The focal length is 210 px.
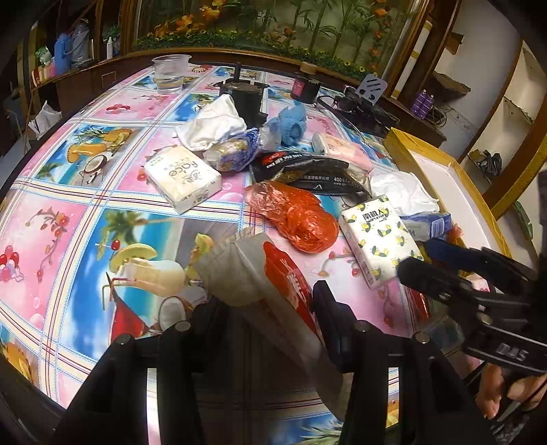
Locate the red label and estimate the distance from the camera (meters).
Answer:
(287, 278), 0.100 meters

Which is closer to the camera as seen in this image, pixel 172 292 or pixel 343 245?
pixel 172 292

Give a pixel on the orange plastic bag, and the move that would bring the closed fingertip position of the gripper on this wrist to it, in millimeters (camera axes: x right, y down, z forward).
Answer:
[294, 219], offset (17, -43, 27)

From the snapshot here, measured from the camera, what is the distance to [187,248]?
0.149 meters

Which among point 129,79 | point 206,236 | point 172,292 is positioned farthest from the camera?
point 129,79

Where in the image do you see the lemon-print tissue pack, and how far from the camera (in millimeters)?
(374,240), 160 millimeters

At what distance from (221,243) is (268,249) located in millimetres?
64

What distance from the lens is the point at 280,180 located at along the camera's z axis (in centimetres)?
17.7

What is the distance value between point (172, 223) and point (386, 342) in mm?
164

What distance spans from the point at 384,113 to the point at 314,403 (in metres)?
0.644

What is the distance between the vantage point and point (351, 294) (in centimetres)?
15.8

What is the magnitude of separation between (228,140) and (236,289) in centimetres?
13.8

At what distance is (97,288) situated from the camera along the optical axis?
0.109 m

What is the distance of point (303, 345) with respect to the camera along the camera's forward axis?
0.281 feet

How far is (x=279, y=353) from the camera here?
120mm

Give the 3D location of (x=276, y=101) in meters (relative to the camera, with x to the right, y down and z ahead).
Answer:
(0.007, -0.255, 0.362)

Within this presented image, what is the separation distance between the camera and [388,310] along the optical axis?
15.5cm

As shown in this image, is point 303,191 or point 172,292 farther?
point 303,191

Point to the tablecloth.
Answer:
(68,212)

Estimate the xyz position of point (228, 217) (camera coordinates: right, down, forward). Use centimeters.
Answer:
(-3.6, -1.1, 17.4)

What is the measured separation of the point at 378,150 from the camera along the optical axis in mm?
346
